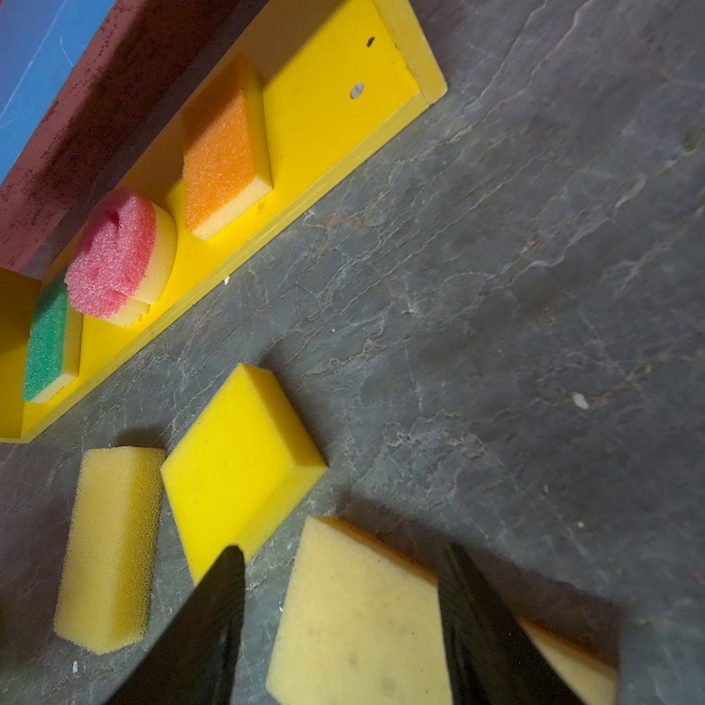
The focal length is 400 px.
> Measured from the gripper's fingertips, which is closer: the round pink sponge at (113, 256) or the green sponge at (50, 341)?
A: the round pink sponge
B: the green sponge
A
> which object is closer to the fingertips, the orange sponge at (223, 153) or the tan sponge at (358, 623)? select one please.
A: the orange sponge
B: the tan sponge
B
